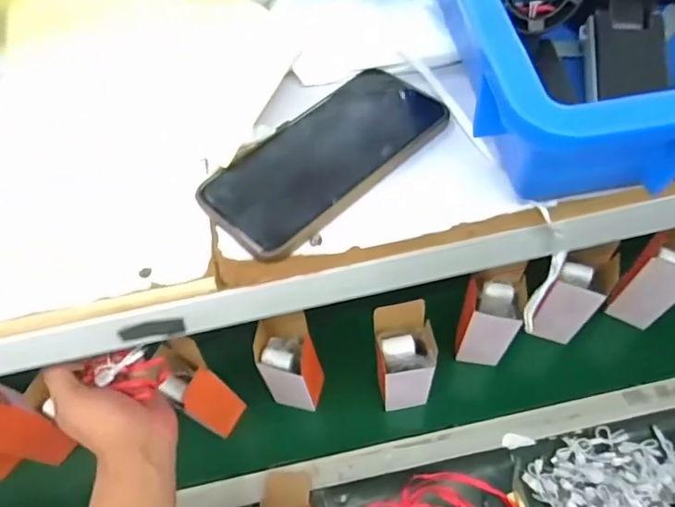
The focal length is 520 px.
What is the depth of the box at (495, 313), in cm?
73.3
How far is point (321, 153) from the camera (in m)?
0.323
